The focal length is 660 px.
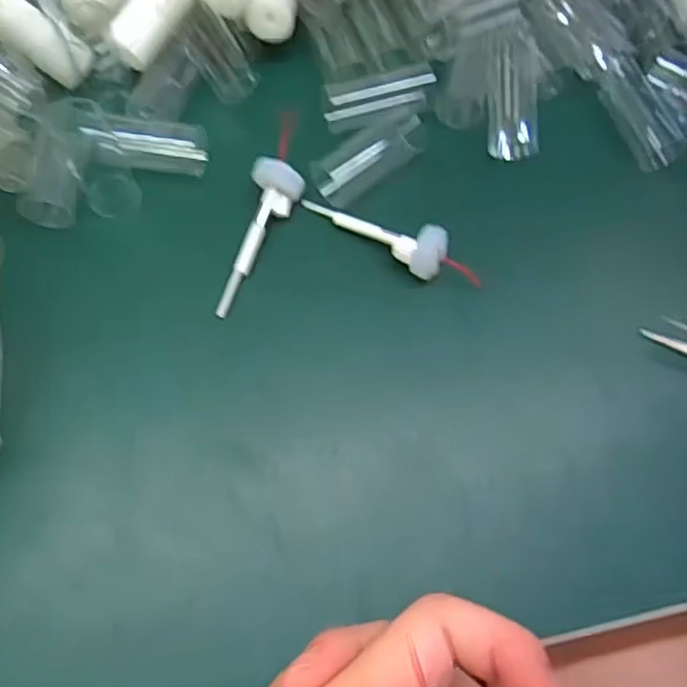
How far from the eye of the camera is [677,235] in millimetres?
294

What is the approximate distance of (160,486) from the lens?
249 mm

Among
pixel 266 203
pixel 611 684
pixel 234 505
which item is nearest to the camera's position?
pixel 234 505

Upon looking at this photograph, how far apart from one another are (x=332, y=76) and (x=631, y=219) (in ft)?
0.48

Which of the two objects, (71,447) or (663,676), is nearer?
(71,447)

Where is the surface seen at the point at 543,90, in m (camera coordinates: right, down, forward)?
(0.088, -0.112, 0.294)

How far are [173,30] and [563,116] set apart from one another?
174 millimetres

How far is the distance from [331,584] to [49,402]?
0.12m

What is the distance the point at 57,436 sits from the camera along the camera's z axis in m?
0.25

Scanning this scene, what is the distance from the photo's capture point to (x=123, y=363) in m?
0.26

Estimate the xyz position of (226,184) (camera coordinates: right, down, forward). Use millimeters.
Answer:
(-51, -70, 291)

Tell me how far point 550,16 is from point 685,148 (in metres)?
0.09

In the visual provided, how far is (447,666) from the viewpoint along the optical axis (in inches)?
6.04

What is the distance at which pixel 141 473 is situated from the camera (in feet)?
0.82

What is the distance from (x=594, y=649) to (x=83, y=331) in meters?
0.29

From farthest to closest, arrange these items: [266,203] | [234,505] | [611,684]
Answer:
1. [611,684]
2. [266,203]
3. [234,505]

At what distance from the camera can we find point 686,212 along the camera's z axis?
0.965ft

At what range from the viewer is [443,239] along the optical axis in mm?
266

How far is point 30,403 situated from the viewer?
0.25 meters

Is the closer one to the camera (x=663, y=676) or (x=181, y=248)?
(x=181, y=248)

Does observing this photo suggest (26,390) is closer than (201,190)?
Yes

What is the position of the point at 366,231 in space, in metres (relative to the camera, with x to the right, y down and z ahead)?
(0.010, -0.046, 0.276)

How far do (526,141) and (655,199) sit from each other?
0.208 feet
